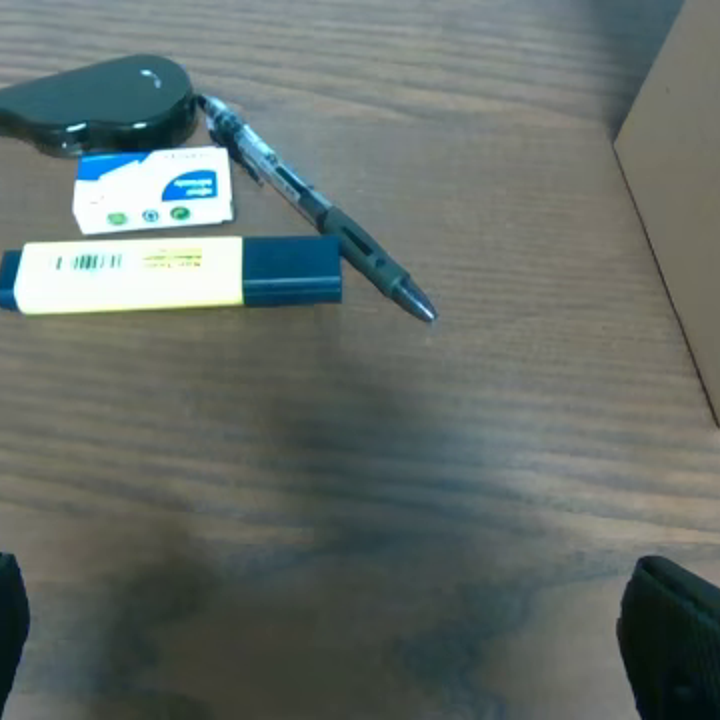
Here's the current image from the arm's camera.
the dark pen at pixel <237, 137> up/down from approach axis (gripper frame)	Up 3.9 centimeters.
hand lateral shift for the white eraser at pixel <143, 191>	Left 6.3 centimeters.
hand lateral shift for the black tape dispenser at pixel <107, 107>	Left 8.3 centimeters.
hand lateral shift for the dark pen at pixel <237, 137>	Left 3.3 centimeters.
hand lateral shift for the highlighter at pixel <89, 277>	Left 7.6 centimeters.
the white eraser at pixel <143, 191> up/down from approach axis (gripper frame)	Up 2.5 centimeters.
